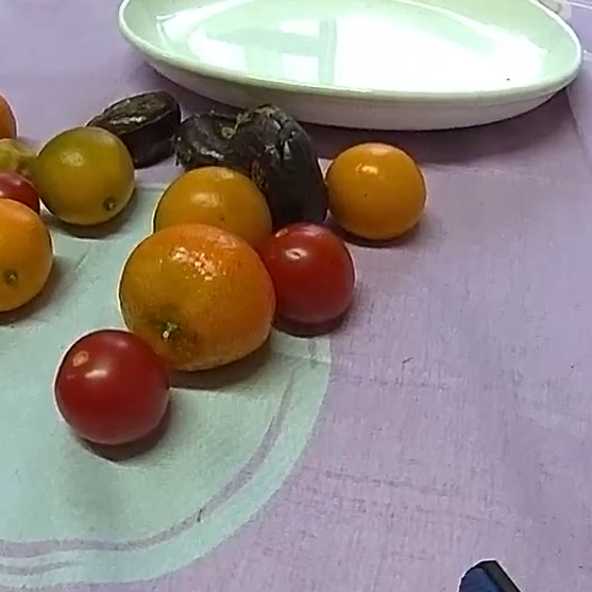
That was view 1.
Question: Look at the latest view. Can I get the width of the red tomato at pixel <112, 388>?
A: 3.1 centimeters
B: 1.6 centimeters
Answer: A

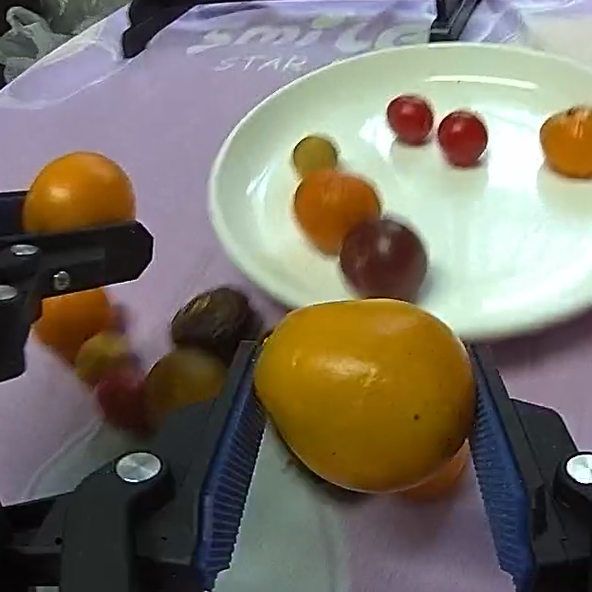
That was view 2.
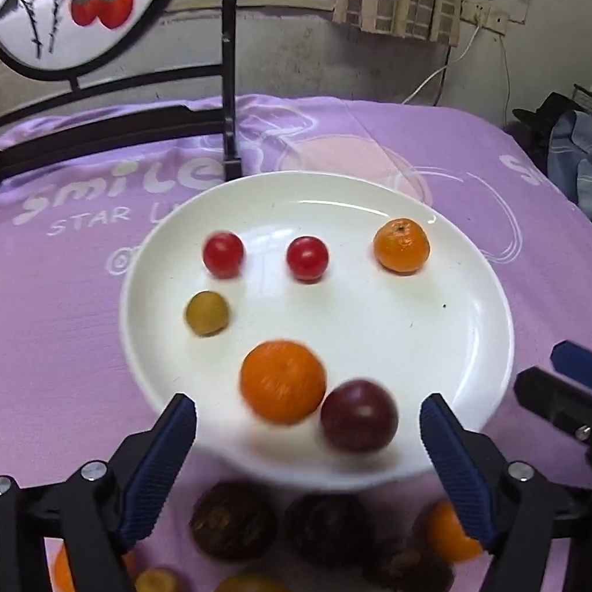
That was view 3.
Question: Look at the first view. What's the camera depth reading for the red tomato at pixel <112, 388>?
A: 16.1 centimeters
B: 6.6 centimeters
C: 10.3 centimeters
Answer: A

